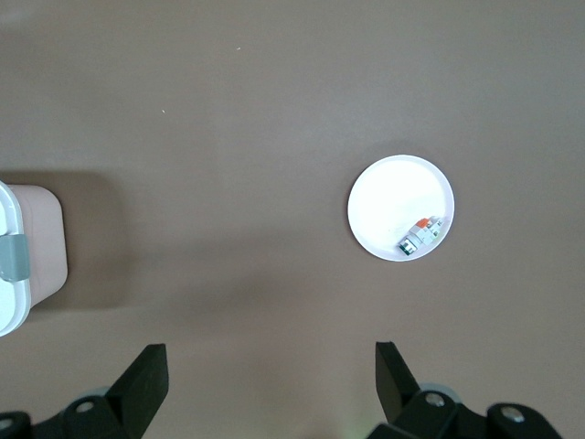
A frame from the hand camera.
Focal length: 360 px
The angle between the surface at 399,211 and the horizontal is 1 deg.
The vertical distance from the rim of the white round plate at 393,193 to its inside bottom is 0.01 m.
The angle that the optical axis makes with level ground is 83 deg.
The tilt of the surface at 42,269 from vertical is 12 deg.
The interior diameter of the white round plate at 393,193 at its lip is 0.17 m.
